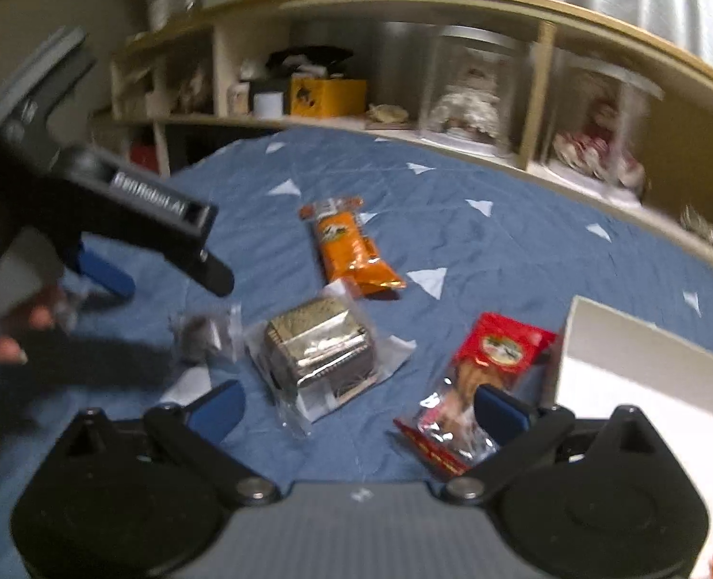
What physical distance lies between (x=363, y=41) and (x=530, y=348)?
912 millimetres

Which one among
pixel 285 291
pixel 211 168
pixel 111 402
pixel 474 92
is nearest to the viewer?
pixel 111 402

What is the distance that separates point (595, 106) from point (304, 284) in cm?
53.9

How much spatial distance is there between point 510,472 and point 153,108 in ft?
4.332

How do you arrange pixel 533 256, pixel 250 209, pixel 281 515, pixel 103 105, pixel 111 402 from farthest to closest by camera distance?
1. pixel 103 105
2. pixel 250 209
3. pixel 533 256
4. pixel 111 402
5. pixel 281 515

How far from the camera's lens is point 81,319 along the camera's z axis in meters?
0.238

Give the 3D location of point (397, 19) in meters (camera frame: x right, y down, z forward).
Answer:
(0.095, -0.644, 0.663)

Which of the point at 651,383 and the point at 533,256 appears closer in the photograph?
the point at 651,383

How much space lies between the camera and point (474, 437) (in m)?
0.181

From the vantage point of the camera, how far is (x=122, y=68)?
932 mm

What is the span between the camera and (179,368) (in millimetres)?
220

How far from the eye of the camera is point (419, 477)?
0.586ft

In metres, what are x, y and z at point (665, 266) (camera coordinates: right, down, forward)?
(0.404, -0.036, 0.335)

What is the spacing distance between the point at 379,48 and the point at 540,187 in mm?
612

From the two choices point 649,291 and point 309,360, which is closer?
point 309,360

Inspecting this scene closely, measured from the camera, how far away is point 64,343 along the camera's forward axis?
8.54 inches

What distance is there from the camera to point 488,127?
0.531m

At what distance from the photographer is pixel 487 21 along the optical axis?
17.79 inches

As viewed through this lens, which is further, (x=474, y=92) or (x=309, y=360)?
(x=474, y=92)

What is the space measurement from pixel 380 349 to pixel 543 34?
1.664ft

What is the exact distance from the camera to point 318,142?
0.544 m

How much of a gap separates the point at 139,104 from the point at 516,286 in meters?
1.295

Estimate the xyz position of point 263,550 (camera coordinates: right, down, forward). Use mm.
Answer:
(-14, 38, 41)
